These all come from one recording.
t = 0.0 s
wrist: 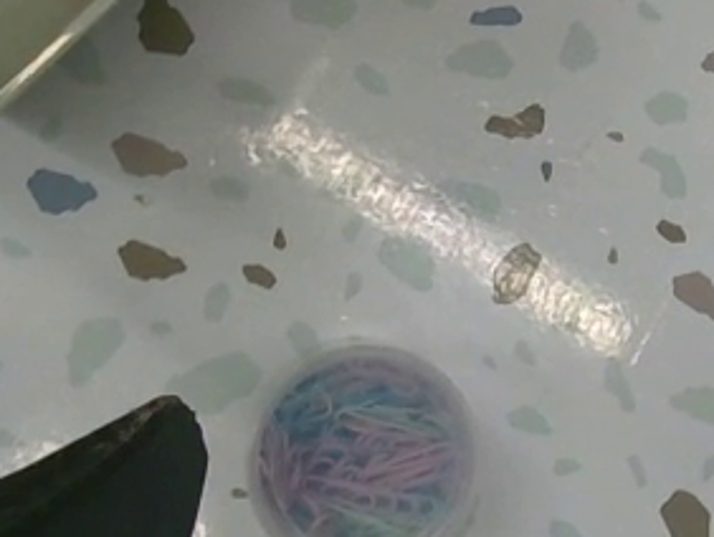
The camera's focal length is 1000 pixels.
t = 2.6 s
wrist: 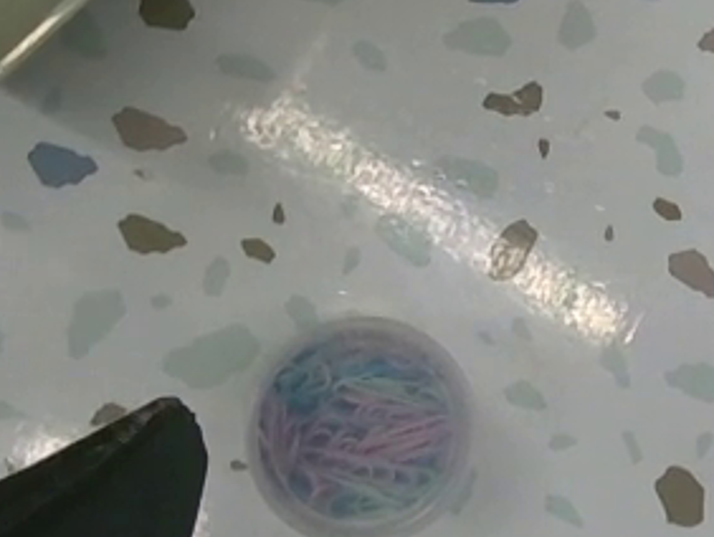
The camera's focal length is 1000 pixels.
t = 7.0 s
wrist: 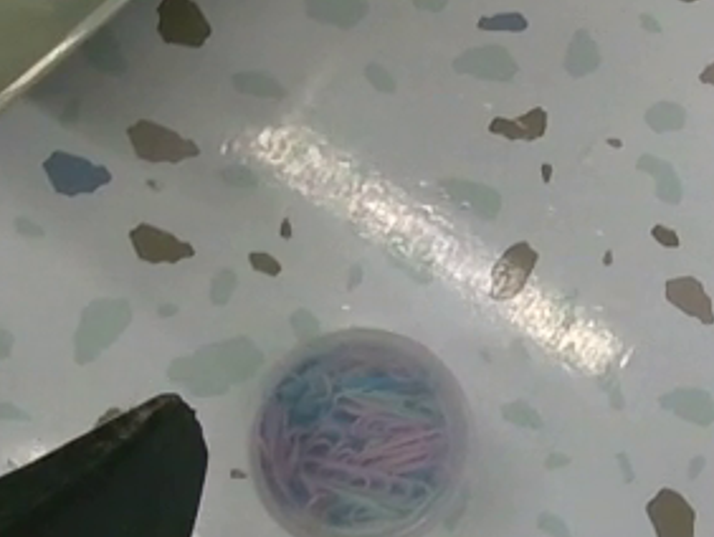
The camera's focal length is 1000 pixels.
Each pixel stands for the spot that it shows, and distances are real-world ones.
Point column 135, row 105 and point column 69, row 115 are 19 mm apart.
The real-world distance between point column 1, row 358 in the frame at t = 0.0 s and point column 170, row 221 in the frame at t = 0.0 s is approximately 61 mm.
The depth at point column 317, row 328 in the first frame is 304 mm.
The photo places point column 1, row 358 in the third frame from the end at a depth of 298 mm.
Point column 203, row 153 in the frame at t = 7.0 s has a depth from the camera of 313 mm.
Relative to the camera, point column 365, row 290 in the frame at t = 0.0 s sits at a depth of 305 mm.
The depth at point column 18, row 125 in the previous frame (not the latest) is 302 mm.
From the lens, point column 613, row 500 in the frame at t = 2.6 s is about 311 mm away.
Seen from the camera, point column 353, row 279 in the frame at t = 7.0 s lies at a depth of 314 mm.
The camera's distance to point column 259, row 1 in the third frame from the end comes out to 306 mm.
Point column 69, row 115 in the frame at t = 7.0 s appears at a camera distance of 311 mm.
